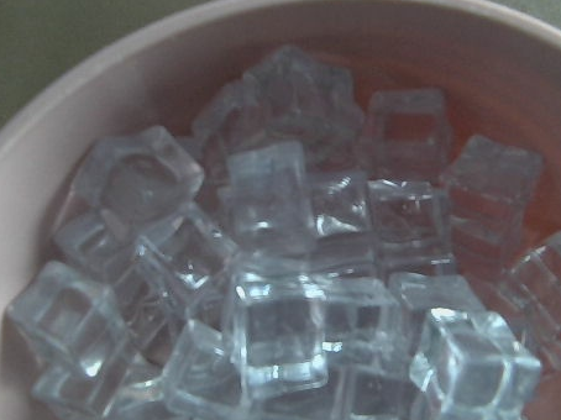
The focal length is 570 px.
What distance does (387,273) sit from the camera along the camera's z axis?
0.548 feet

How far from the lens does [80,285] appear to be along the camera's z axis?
0.532ft

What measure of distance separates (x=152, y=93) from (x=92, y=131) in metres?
0.017

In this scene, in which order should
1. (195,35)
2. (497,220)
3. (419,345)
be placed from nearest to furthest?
(195,35), (419,345), (497,220)

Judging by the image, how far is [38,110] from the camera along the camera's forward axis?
0.374 feet

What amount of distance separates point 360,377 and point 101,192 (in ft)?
0.282

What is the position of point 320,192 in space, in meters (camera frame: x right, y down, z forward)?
(0.011, -0.005, 0.162)

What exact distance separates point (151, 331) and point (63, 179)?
0.049m

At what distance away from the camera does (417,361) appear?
149 mm

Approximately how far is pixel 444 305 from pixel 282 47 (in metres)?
0.080

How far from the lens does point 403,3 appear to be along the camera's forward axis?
116mm

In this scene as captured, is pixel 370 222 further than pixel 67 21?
No

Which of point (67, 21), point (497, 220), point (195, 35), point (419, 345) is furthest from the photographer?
point (67, 21)

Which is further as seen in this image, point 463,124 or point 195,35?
point 463,124

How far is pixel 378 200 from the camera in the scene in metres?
0.166

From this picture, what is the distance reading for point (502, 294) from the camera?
0.584ft

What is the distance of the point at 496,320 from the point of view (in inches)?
5.73

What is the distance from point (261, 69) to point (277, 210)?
3.8 centimetres

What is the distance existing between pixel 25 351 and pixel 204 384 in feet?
0.176

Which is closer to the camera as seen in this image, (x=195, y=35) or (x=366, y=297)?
(x=195, y=35)

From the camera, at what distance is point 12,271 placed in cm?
15.2

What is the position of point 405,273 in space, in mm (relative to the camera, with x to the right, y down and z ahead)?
(37, 19, 166)

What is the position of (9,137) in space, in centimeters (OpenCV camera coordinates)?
(-5.3, -1.4, 11.5)
